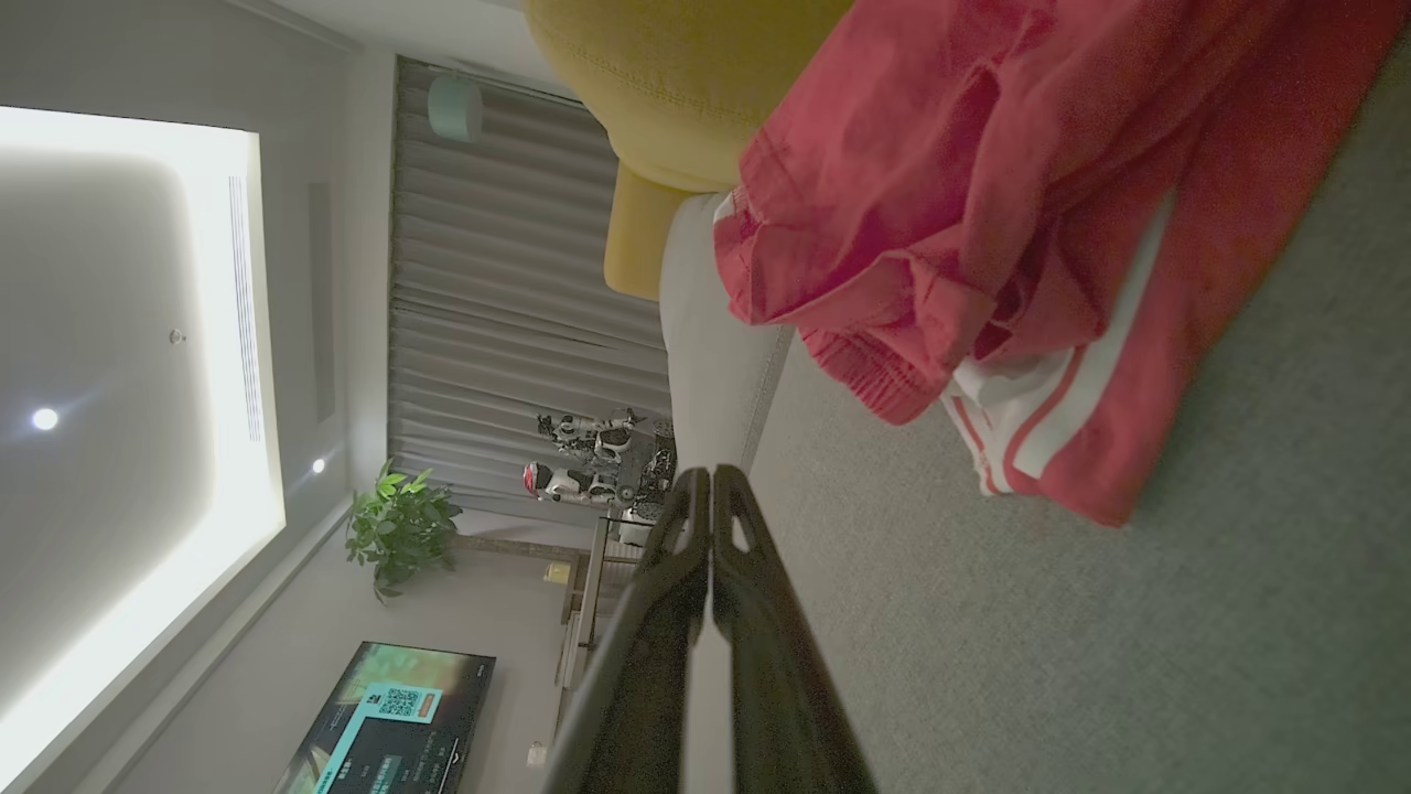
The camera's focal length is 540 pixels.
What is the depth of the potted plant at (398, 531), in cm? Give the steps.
Physical size ≈ 70.6 cm
Endpoints: (358, 562), (449, 493)
Size in the image = √((449 − 358)² + (562 − 493)²) = 114 px
Depth = focal length × physical size / size in the image = 540 × 70.6 / 114 = 334.4 cm
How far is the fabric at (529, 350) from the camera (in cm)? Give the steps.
Physical size ≈ 292.7 cm
Endpoints: (526, 517), (535, 99)
Size in the image = √((535 − 526)² + (517 − 99)²) = 418 px
Depth = focal length × physical size / size in the image = 540 × 292.7 / 418 = 378.1 cm
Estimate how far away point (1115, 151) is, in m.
0.119
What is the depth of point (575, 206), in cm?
349.9
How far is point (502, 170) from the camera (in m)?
3.384
